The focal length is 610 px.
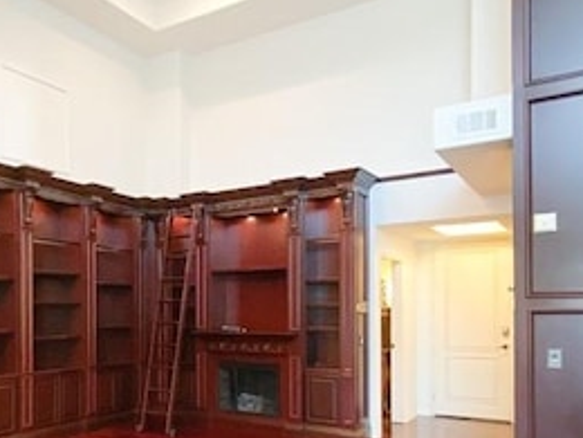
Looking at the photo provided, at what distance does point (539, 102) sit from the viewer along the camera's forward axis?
4.33 m

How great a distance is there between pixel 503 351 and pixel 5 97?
6560 millimetres

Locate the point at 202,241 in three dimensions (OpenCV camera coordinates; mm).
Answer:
(-1134, 295, 7654)

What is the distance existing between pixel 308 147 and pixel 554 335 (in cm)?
447

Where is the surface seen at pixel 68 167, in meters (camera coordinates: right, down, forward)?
(-2.68, -0.62, 7.17)

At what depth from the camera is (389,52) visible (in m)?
7.86

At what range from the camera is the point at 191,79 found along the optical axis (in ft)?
29.1

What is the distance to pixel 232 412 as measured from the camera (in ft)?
24.0

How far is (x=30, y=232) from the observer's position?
6065mm

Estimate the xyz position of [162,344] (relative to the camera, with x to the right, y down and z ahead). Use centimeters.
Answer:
(-163, 158, 747)

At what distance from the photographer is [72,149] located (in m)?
7.30

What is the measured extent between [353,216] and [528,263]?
9.74 ft

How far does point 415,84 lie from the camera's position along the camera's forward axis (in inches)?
301

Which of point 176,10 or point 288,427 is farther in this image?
point 176,10

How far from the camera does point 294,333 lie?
6925mm

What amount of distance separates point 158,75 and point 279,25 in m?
1.76

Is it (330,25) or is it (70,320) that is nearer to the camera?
(70,320)

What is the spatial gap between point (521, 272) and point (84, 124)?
17.7 feet

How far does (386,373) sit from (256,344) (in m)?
1.71

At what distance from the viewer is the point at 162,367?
7.37m

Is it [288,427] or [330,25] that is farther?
[330,25]
